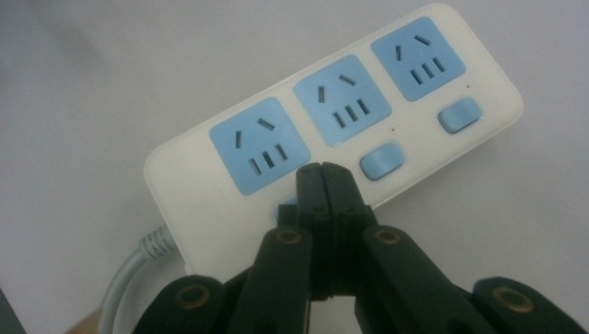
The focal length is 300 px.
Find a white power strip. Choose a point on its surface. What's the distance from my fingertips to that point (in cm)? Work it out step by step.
Where the fingertips would meet: pixel (317, 184), depth: about 11.2 cm
White power strip: pixel (395, 105), depth: about 13.4 cm
Forward = object depth - fingertip depth = 13.4 - 11.2 = 2.2 cm
Right of the fingertips: about 3.6 cm
Down from the fingertips: about -3.4 cm
Distance = sqrt(forward^2 + right^2 + down^2) = sqrt(2.2^2 + 3.6^2 + (-3.4)^2) = 5.4 cm
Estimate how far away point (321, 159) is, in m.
0.129
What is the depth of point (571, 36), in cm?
17.6
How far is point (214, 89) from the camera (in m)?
0.167
